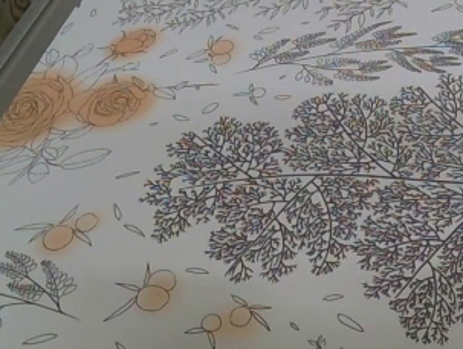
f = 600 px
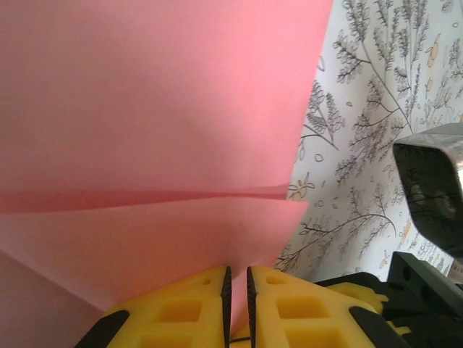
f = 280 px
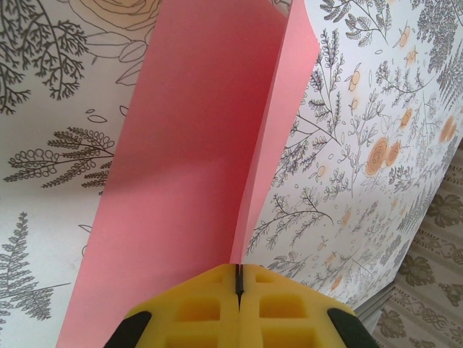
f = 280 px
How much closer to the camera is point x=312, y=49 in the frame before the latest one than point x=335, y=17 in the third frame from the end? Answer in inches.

6.6 inches

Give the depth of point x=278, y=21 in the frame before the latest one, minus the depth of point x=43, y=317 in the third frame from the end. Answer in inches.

-4.7 inches

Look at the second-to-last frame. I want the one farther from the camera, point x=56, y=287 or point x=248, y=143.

point x=248, y=143

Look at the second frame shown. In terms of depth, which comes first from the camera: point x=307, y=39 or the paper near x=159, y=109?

the paper near x=159, y=109

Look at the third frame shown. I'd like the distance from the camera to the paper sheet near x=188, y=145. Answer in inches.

approximately 5.0 inches

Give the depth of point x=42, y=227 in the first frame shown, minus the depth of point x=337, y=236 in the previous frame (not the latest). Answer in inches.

3.0 inches

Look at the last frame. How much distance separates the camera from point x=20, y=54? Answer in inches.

approximately 3.1 inches

